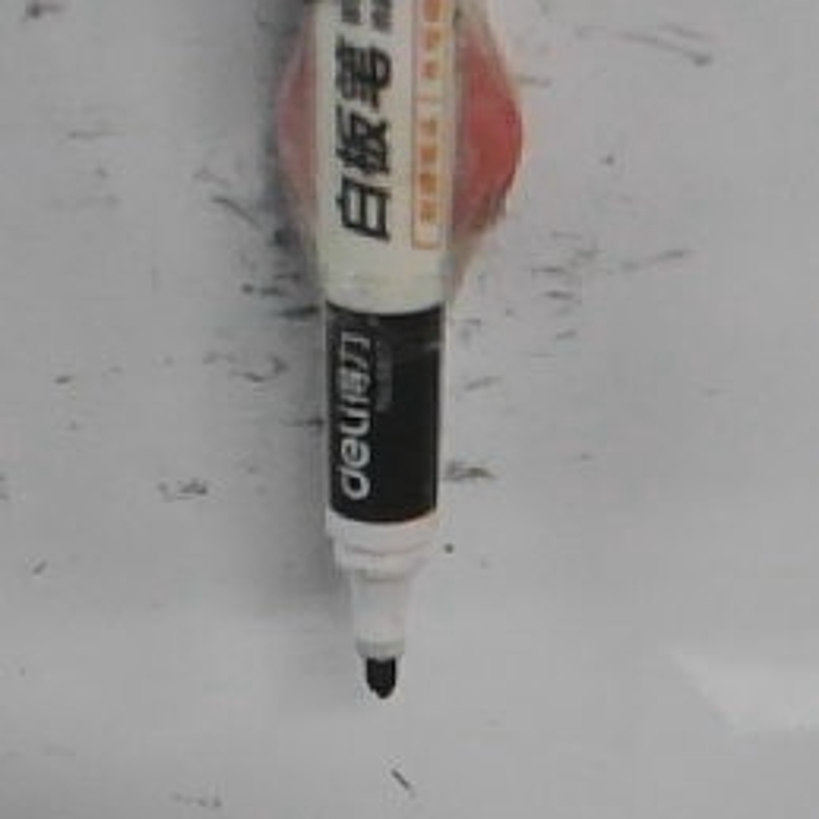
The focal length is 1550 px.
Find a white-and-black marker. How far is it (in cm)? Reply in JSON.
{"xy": [387, 118], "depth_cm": 16.0}
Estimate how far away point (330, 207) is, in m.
0.168
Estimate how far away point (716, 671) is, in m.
0.227
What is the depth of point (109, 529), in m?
0.213
